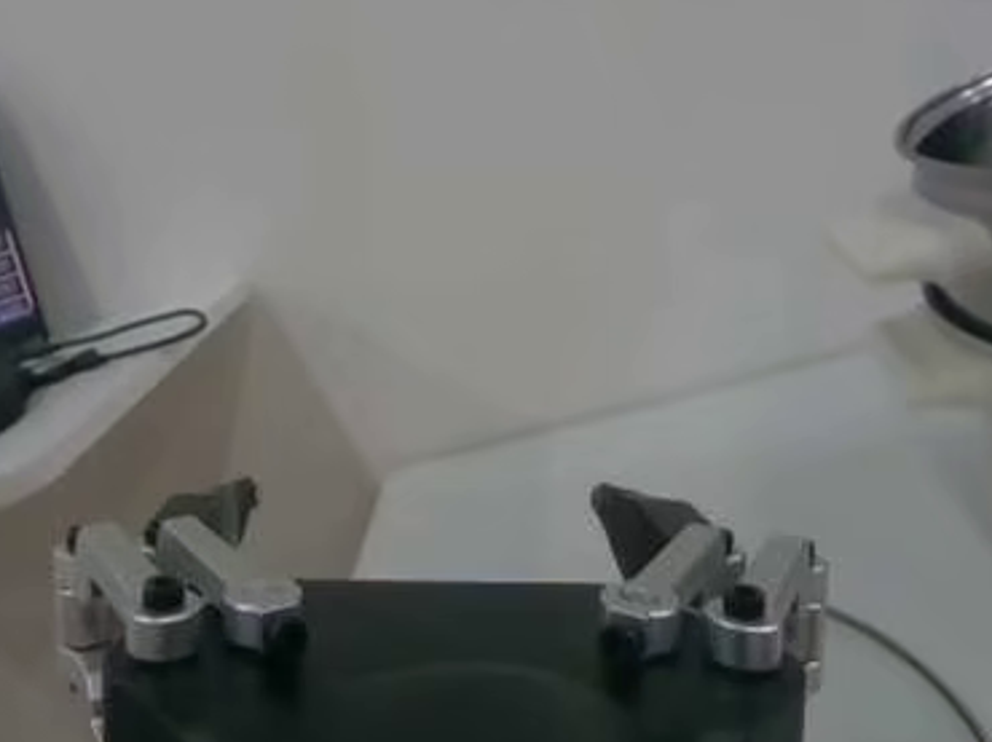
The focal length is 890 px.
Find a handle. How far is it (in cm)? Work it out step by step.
Pixel: (907, 242)
Edge pixels: (829, 238), (990, 238)
Apparent span = 990 - 829 = 161 px
Real span ≈ 6.4 cm
Depth = focal length · real span / apparent span = 890 · 6.4 / 161 = 35.4 cm
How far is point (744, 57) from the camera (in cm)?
64.1
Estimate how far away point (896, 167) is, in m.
0.641
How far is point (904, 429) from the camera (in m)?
0.559
